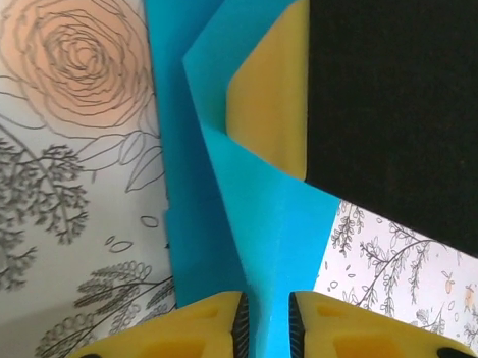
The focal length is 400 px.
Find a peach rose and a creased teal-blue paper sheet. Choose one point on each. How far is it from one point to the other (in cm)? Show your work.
Peach rose: at (72, 45), depth ≈ 9.9 cm
Creased teal-blue paper sheet: at (256, 239), depth ≈ 11.6 cm
Offset across the image ≈ 6.9 cm
Depth offset = 11.6 - 9.9 = 1.7 cm
Straight-line distance = √(offset across the image² + depth offset²) = √(6.9² + 1.7²) = 7.1 cm
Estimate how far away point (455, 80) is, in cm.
6.2
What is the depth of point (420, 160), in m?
0.065
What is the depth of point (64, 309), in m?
0.091
